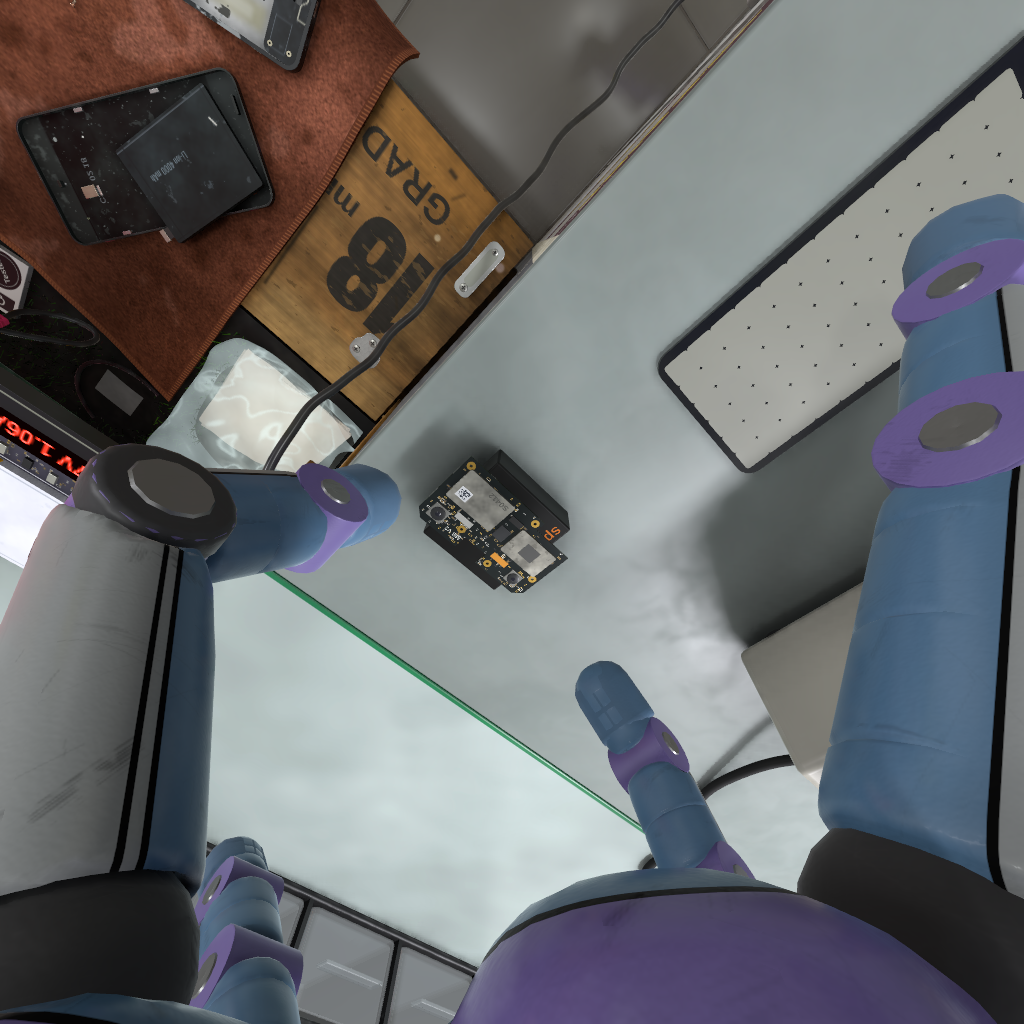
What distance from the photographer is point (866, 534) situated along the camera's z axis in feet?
0.774

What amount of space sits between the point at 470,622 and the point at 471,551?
0.061 meters

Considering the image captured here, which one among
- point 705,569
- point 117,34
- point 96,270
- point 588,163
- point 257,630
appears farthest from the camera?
point 588,163

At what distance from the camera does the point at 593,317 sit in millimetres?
194

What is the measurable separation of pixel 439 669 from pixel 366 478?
185 mm

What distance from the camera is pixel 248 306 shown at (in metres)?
0.385

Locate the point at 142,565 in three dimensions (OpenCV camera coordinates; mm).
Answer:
(-50, 7, 66)

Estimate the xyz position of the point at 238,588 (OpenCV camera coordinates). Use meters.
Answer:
(-0.148, 0.041, 0.266)

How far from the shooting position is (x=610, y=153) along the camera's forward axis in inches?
35.34

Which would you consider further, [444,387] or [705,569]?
[705,569]

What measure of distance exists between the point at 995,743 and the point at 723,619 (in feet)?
0.765

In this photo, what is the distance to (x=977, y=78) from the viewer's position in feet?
0.507

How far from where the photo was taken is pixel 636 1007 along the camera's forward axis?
23mm

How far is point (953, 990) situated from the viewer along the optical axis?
0.085 feet

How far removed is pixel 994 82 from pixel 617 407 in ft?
0.495

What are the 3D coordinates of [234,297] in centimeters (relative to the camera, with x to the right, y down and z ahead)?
(-21.5, -16.6, 38.0)

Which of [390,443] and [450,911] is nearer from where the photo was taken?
[390,443]

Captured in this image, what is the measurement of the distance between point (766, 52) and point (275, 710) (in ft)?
1.278

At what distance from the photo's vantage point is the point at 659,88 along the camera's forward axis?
85.1cm

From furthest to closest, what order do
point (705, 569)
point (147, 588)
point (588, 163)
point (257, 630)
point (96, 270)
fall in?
point (588, 163) → point (96, 270) → point (257, 630) → point (705, 569) → point (147, 588)

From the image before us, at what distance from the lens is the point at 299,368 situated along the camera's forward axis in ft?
1.339

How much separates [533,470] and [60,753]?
0.192 metres

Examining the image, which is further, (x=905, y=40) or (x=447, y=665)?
(x=447, y=665)
